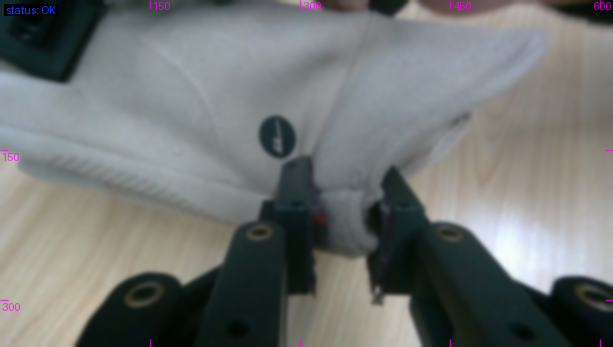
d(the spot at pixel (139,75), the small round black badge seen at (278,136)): 52 mm
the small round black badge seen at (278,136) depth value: 113 mm
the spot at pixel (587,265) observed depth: 152 mm
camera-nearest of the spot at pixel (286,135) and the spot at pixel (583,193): the spot at pixel (286,135)
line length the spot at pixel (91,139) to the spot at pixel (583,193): 233 mm
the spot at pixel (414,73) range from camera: 96 mm
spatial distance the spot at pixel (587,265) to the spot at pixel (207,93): 191 mm
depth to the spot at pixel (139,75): 107 mm
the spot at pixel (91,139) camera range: 109 mm
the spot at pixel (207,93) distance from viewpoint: 106 mm
